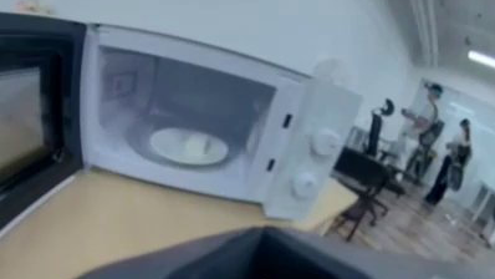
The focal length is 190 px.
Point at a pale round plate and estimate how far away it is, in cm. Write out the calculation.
Pixel: (190, 146)
Opposite edges: (148, 141), (227, 154)
Size in the image = √((227 - 148)² + (154 - 141)²) = 80 px
Real size ≈ 15.2 cm
Distance = focal length · real size / size in the image = 190 · 15.2 / 80 = 36.1 cm
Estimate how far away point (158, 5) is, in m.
0.757
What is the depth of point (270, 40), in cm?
123.9
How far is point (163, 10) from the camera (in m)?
0.783
